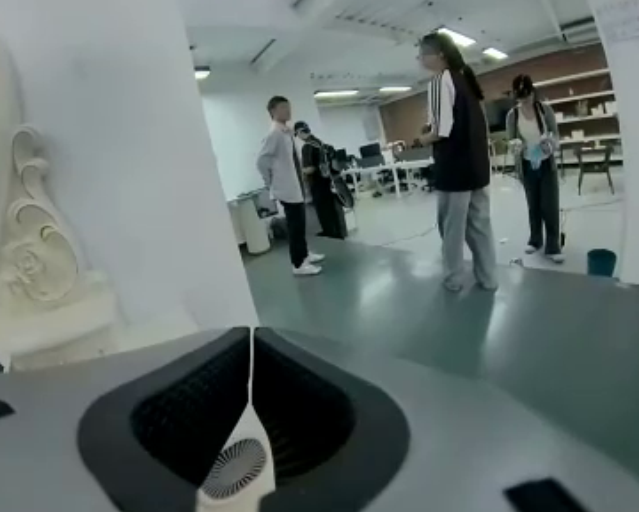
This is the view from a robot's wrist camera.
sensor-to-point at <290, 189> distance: 7.3 ft
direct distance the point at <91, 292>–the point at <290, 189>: 6.4 ft
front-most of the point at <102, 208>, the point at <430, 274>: the point at <102, 208>
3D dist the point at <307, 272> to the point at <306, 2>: 8.6 ft
